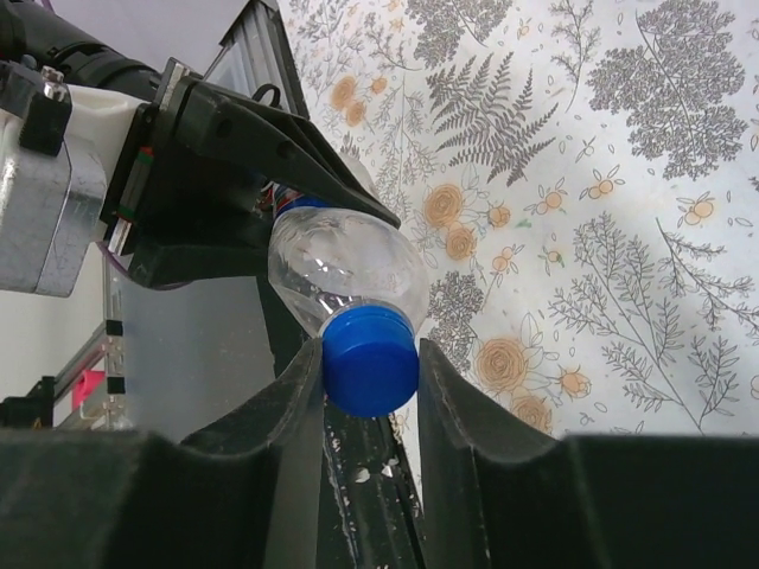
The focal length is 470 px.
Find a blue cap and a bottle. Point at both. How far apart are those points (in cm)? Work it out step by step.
Blue cap: pixel (370, 350), depth ≈ 13.4 cm
Bottle: pixel (346, 272), depth ≈ 16.4 cm
Difference in the image plane ≈ 2.5 cm
Depth difference = 16.4 - 13.4 = 3.0 cm
Distance = sqrt(difference in the image plane^2 + depth difference^2) = sqrt(2.5^2 + 3.0^2) = 3.9 cm
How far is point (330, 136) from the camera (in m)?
0.530
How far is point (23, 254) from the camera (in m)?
0.126
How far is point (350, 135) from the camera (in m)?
0.508
